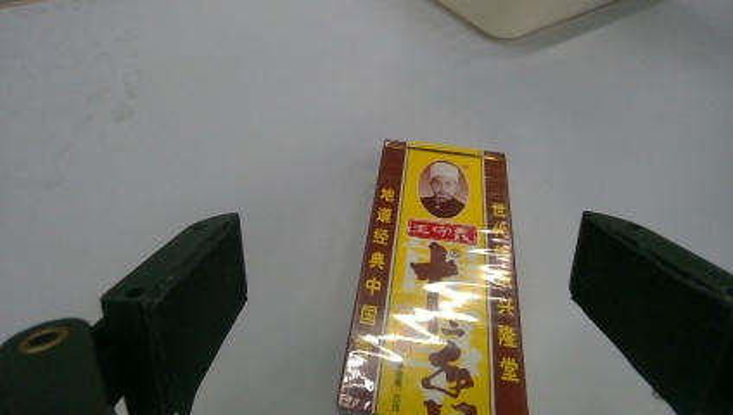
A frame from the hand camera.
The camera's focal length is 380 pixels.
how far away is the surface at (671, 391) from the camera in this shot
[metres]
0.07 metres.
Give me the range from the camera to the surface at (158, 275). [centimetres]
The surface at (158, 275) sits about 6 centimetres away.
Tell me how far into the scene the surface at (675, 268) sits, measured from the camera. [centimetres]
Roughly 7 centimetres.
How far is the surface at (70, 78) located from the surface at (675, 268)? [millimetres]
roughly 322 millimetres
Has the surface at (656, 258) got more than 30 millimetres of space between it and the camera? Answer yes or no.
Yes.
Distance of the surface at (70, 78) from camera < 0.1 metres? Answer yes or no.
No.
